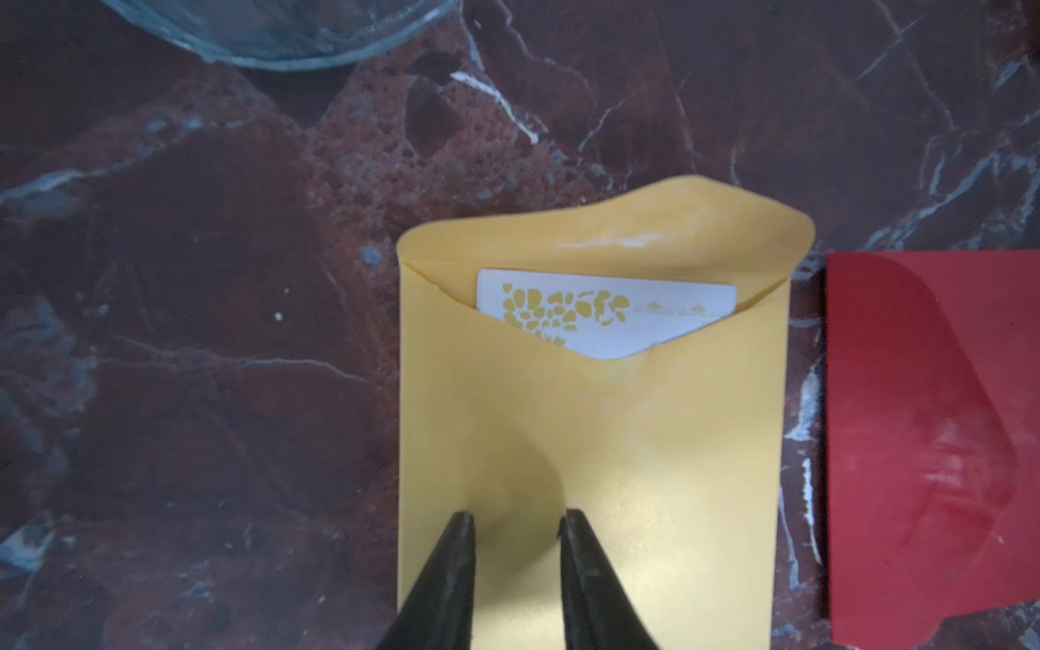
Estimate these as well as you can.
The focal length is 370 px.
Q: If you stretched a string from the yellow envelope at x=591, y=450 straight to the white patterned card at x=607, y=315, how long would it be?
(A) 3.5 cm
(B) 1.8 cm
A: (A)
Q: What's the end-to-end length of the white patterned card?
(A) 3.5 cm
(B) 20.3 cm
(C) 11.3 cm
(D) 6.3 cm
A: (D)
